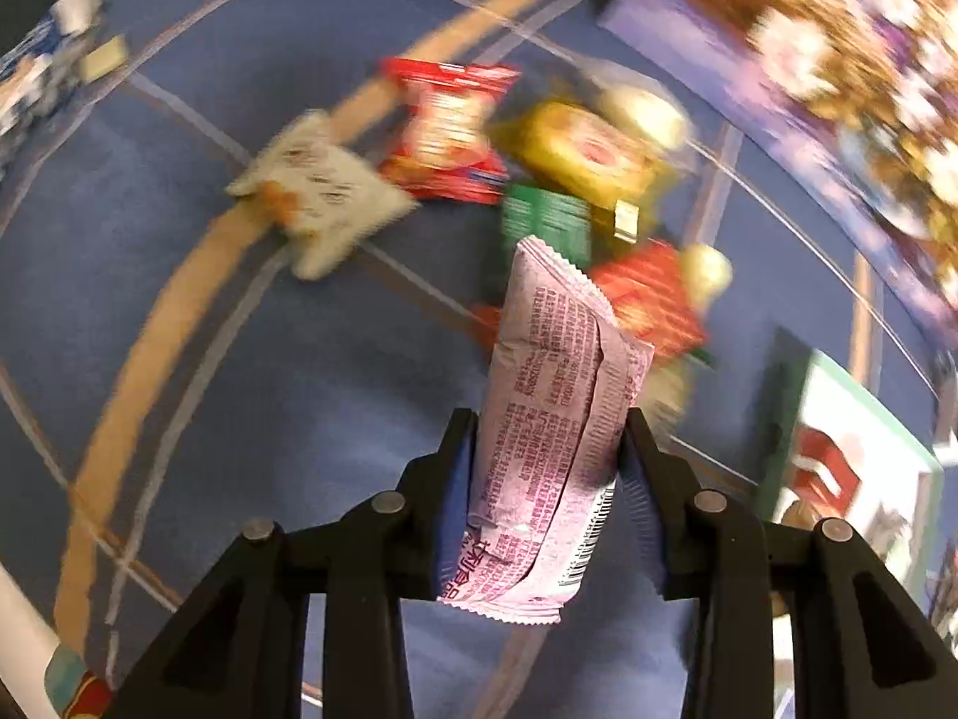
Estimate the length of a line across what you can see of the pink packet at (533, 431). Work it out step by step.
True span ≈ 3.5 cm
Opposite edges: (480, 419), (616, 450)
Apparent span = √((616 - 480)² + (450 - 419)²) = 139 px
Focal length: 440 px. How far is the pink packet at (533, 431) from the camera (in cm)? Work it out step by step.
Depth = focal length × true span / apparent span = 440 × 3.5 / 139 = 11.1 cm
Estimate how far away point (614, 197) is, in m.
0.235
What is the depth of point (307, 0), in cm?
24.0
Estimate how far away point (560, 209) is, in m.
0.219
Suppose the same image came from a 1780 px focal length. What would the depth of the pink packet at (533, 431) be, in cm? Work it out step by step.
Depth = focal length × true span / apparent span = 1780 × 3.5 / 139 = 44.8 cm
